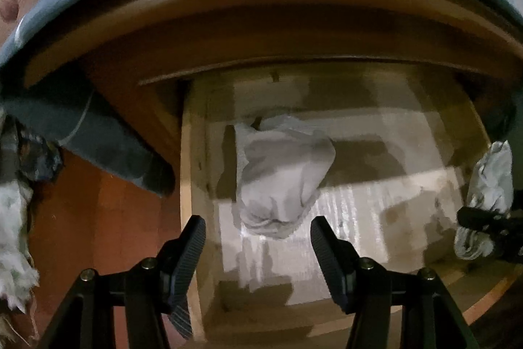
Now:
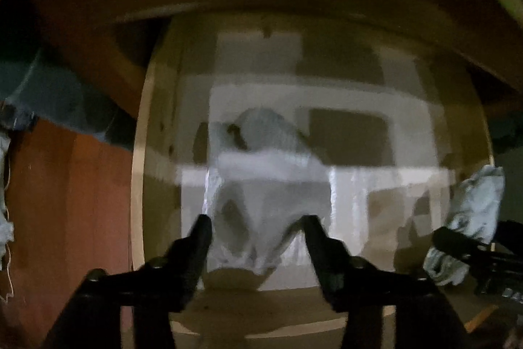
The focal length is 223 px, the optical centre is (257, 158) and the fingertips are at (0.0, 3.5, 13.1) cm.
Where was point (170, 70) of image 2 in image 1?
[200, 119]
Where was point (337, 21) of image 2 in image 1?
[333, 62]
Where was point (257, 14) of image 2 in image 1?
[266, 67]
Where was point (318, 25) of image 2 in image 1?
[317, 65]
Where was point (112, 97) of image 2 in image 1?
[152, 143]
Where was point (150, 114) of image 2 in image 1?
[191, 154]
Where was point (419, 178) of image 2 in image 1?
[429, 180]
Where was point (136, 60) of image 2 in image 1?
[172, 112]
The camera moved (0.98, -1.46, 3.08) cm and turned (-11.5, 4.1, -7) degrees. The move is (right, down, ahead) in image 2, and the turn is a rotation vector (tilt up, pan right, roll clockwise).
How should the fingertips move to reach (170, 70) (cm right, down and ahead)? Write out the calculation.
Same point in image 1: (200, 119)
Lens distortion: too large to triangulate
Estimated depth ≈ 17.5 cm
Right of the camera ≈ -7.7 cm
Down from the camera ≈ -7.7 cm
Offset = (right, down, depth) - fingertips = (-7.7, -7.7, 17.5) - (0.0, 3.5, 13.1) = (-7.7, -11.2, 4.4) cm
Between the fingers? no
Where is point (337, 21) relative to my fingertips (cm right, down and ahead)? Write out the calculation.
Same point in image 1: (333, 62)
Lens distortion: too large to triangulate
Estimated depth ≈ 19.7 cm
Right of the camera ≈ 8.6 cm
Down from the camera ≈ -14.8 cm
Offset = (right, down, depth) - fingertips = (8.6, -14.8, 19.7) - (0.0, 3.5, 13.1) = (8.6, -18.3, 6.6) cm
Between the fingers? no
